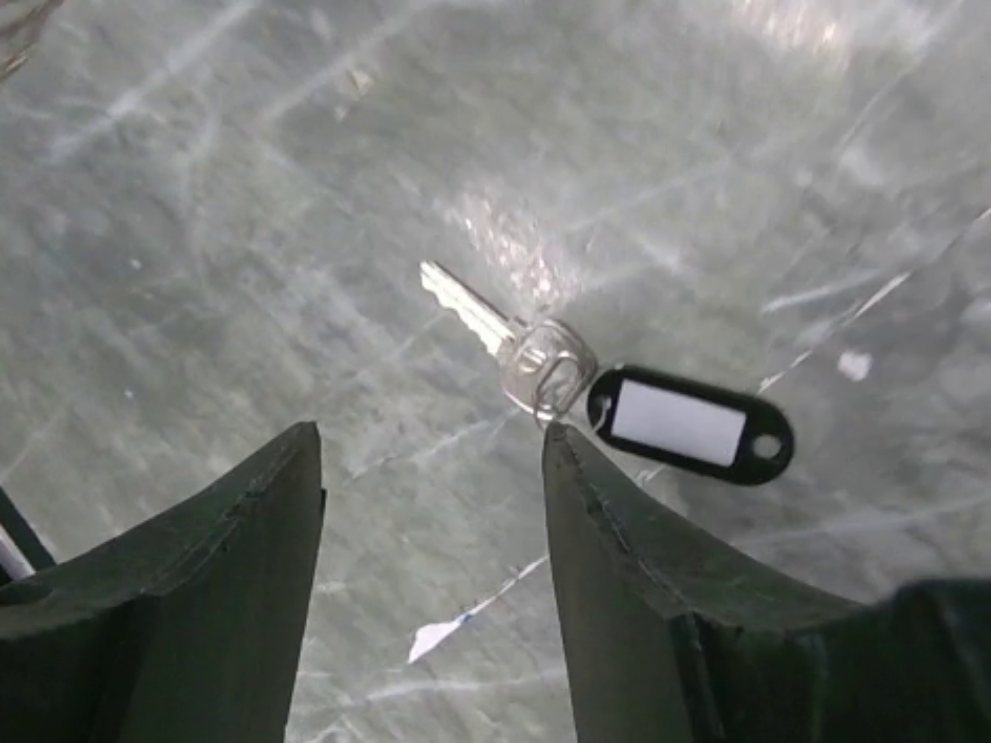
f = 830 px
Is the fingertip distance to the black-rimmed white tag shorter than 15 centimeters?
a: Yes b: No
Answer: a
